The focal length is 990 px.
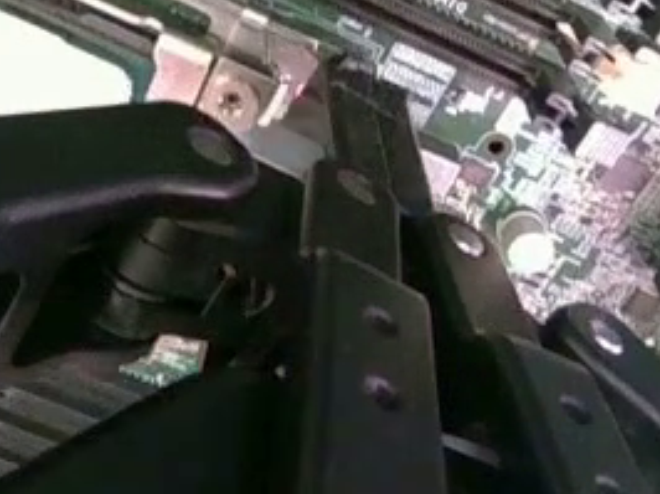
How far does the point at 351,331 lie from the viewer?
0.092 metres

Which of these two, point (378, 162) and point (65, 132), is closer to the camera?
point (65, 132)

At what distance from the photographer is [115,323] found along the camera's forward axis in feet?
0.362

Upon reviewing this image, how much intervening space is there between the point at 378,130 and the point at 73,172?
0.195 ft

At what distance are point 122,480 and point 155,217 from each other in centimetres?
3.9

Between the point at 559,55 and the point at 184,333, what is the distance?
0.077m

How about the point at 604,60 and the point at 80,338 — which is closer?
the point at 80,338

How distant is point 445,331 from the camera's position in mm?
113

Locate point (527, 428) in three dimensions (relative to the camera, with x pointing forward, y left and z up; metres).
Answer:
(0.093, -0.018, -0.016)

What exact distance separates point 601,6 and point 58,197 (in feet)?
0.297

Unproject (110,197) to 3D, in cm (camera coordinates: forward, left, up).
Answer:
(10.0, 2.3, 0.5)

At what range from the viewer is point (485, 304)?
0.382ft

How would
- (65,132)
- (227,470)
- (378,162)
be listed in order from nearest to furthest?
(227,470) < (65,132) < (378,162)

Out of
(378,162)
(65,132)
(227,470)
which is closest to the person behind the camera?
(227,470)

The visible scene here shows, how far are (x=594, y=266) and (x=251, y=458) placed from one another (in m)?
0.114

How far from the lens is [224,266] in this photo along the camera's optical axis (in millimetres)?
114

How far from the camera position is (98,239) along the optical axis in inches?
4.33

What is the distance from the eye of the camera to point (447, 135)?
168mm

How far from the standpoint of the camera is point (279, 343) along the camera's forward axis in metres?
0.098

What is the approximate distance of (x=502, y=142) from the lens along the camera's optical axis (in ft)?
0.555

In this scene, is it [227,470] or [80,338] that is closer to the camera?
[227,470]

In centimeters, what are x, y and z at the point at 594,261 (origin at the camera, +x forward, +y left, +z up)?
(18.2, -4.8, -0.3)
